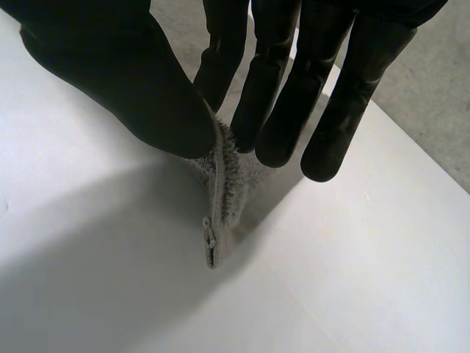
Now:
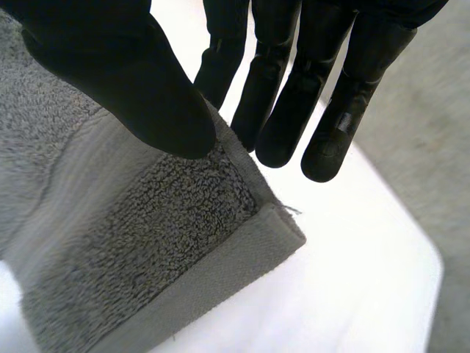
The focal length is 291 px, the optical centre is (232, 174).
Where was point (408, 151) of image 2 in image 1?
[456, 115]
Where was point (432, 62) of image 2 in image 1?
out of view
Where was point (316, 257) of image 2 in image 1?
[404, 237]
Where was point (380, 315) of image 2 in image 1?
out of view
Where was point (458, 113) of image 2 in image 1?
out of view
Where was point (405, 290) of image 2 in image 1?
out of view
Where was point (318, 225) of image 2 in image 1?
[391, 199]
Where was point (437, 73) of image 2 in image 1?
out of view
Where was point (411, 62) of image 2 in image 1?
[453, 12]
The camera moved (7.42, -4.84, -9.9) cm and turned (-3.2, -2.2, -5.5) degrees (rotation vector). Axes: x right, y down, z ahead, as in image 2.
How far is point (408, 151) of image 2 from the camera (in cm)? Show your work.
In image 1: (456, 115)
Lens distortion: small
With the camera's turn undone = (456, 115) rotated by (3.2, 2.2, 5.5) degrees = (483, 119)
Parallax in x = 483 - 408 = 75 px
Pixels from centre = 483 - 232 = 251 px
Depth = (focal length * move right - pixels from centre * move ahead) / parallax = (291 * 7.42 - 251 * (-9.9)) / 75 = (2159.22 - (-2484.9)) / 75 = 4644.12 / 75 = 61.9 cm
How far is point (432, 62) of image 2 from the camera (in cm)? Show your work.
In image 1: out of view, so can't triangulate
Depth by eye ~ 54.2 cm
